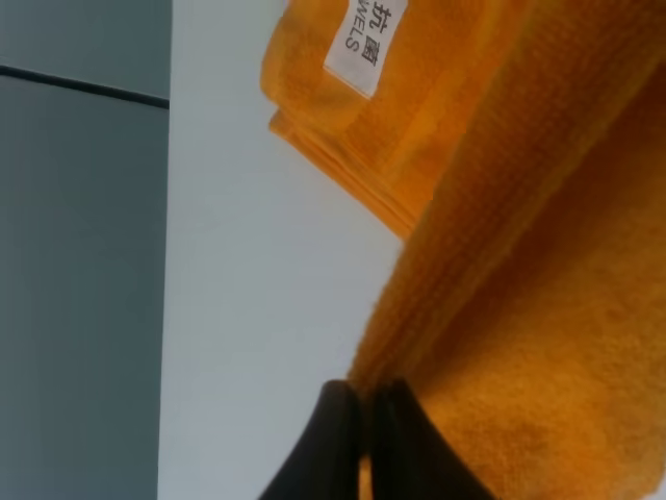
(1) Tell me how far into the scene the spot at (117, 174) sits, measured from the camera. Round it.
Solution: It's 22 in away.
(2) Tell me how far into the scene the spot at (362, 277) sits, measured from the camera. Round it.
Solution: It's 12 in away.
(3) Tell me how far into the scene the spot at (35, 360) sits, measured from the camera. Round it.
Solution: It's 21 in away.
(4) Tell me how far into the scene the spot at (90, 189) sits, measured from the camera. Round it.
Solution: It's 23 in away.
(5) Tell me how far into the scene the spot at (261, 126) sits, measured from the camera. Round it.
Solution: It's 13 in away.
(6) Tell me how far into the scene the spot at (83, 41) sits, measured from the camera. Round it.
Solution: It's 21 in away.
